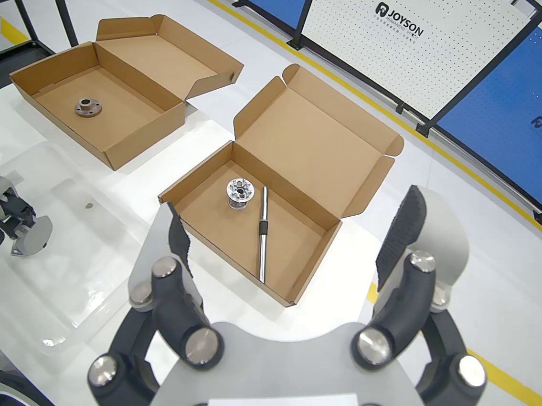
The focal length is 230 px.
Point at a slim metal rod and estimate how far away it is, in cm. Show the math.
Pixel: (266, 190)
Opposite edges: (260, 281), (265, 186)
Apparent size = √((265 − 260)² + (281 − 186)²) = 95 px
Physical size ≈ 19.9 cm
Distance from the camera = focal length × physical size / apparent size = 230 × 19.9 / 95 = 48.2 cm
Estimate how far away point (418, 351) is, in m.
0.992
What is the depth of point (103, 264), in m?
0.389
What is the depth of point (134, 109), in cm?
55.2
